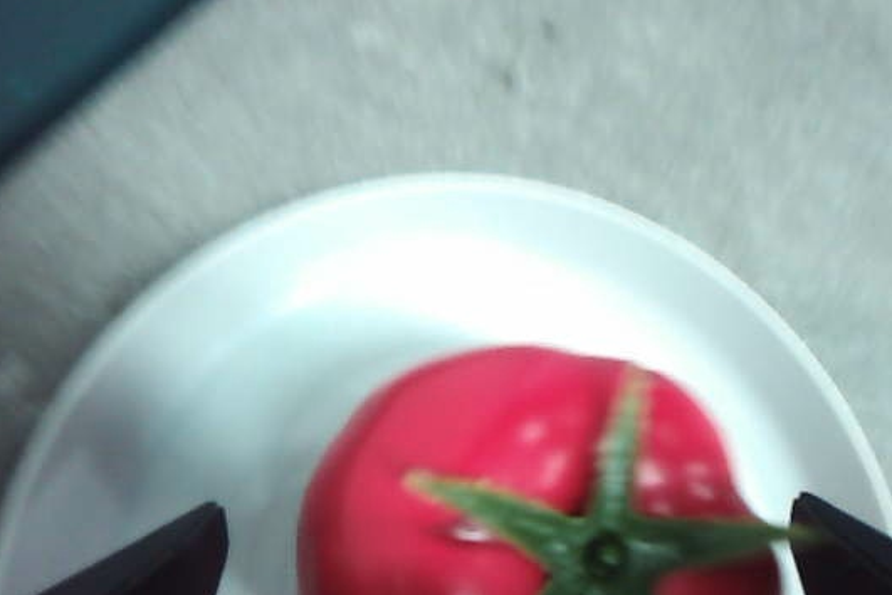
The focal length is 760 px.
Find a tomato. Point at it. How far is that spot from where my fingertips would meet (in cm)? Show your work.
Where the fingertips would meet: pixel (517, 518), depth ≈ 12.3 cm
Tomato: pixel (422, 585), depth ≈ 10.8 cm
Forward = object depth - fingertip depth = 10.8 - 12.3 = -1.5 cm
Right of the fingertips ≈ -1.4 cm
Down from the fingertips ≈ 0.6 cm
Straight-line distance = √(forward² + right² + down²) = √((-1.5)² + (-1.4)² + 0.6²) = 2.1 cm
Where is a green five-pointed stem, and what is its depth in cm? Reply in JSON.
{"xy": [605, 557], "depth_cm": 10.5}
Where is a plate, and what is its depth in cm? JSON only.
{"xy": [214, 394], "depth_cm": 17.0}
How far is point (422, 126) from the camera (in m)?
0.21
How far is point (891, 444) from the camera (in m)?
0.21
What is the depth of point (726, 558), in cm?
10.7
